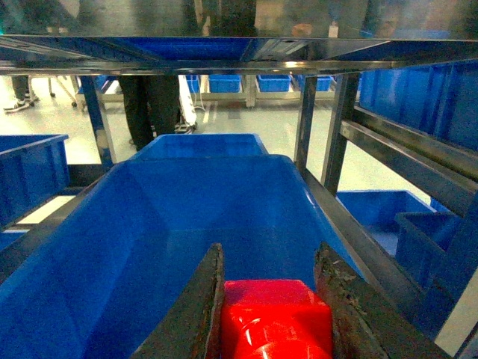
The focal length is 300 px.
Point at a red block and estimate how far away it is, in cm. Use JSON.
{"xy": [275, 320], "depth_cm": 7.5}
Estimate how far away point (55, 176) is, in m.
0.949
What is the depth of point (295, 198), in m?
0.486
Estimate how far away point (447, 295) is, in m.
0.320
